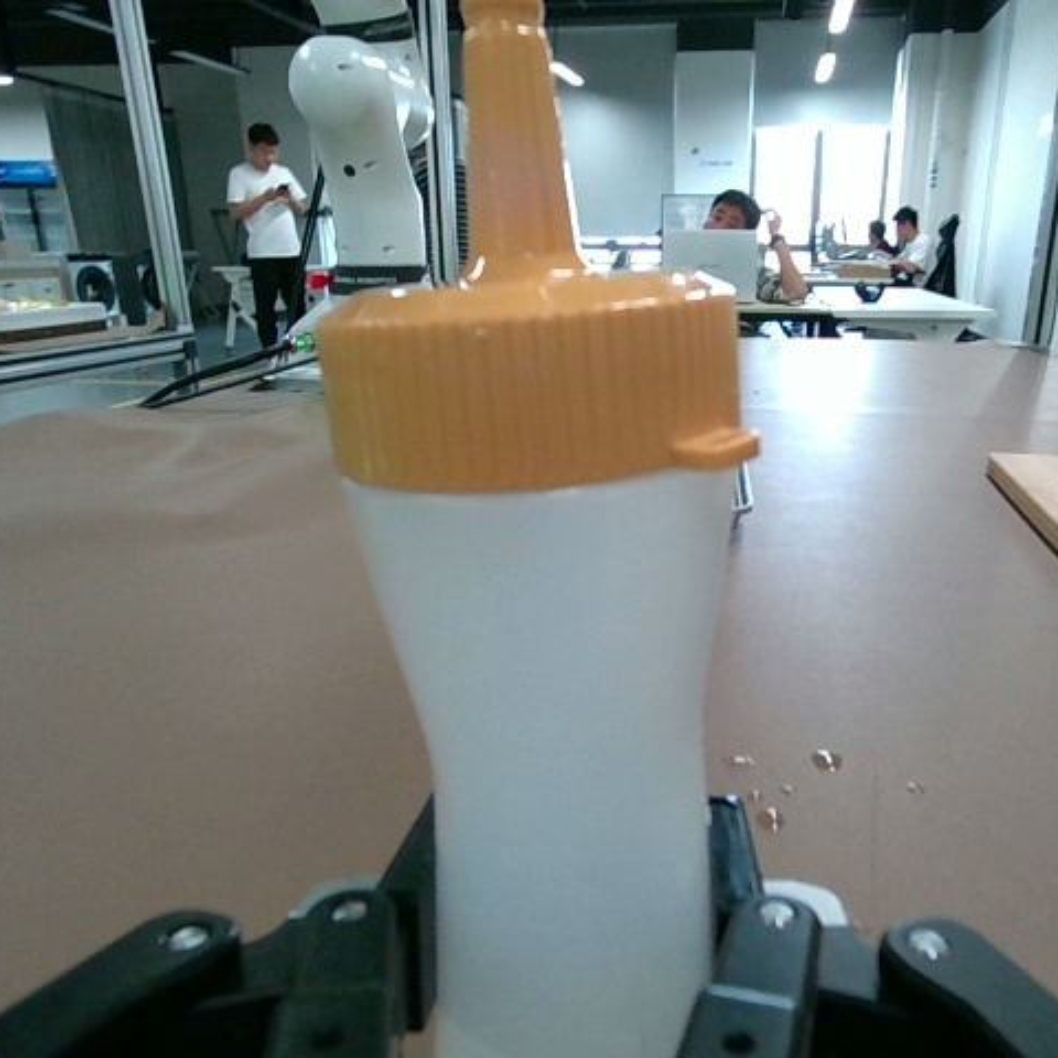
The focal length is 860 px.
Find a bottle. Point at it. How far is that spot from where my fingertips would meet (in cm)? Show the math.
Where the fingertips would meet: pixel (590, 843), depth ≈ 16.4 cm
Bottle: pixel (556, 704), depth ≈ 10.6 cm
Forward = object depth - fingertip depth = 10.6 - 16.4 = -5.8 cm
Right of the fingertips ≈ 0.0 cm
Down from the fingertips ≈ -3.8 cm
Distance = sqrt(forward^2 + right^2 + down^2) = sqrt((-5.8)^2 + 0.0^2 + (-3.8)^2) = 6.9 cm
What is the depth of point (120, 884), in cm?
24.0
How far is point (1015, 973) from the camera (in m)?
0.102
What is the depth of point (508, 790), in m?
0.112
